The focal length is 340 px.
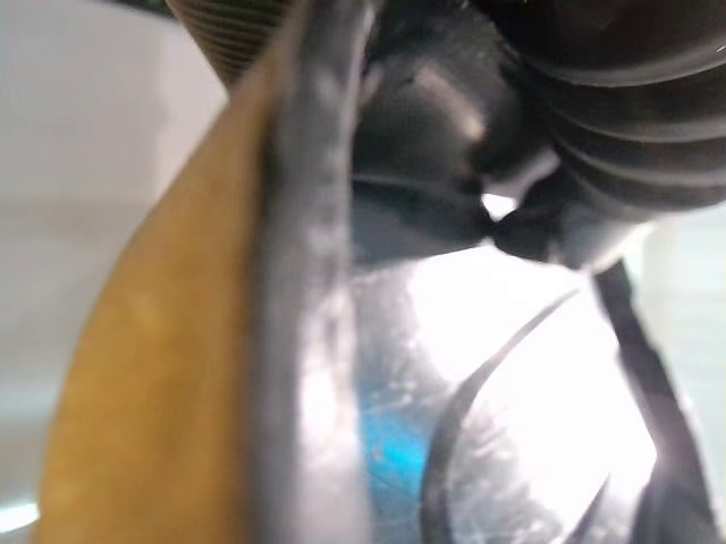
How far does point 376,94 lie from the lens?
0.243ft

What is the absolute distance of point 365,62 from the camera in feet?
0.216

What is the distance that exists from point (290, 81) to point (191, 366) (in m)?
0.056

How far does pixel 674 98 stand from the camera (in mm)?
43

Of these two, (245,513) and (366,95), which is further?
(366,95)

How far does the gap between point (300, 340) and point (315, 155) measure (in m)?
0.037

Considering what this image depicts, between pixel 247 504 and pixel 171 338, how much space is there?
4.3cm

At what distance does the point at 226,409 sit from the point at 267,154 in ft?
0.153

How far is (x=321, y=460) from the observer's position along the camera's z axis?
62 millimetres

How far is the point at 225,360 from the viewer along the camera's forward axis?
0.061 m

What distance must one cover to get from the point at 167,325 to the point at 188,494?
0.127ft

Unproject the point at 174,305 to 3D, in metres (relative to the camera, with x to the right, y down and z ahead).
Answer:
(-0.040, 0.004, 0.069)

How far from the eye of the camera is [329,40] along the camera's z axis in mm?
60

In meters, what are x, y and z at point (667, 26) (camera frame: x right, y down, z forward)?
(0.039, -0.034, 0.045)

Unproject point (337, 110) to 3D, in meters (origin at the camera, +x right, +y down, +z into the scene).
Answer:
(-0.007, -0.034, 0.067)

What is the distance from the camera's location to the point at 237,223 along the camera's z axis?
0.066m

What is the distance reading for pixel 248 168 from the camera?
6.6 cm

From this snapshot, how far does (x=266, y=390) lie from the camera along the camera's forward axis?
60mm

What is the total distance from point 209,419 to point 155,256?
0.123ft
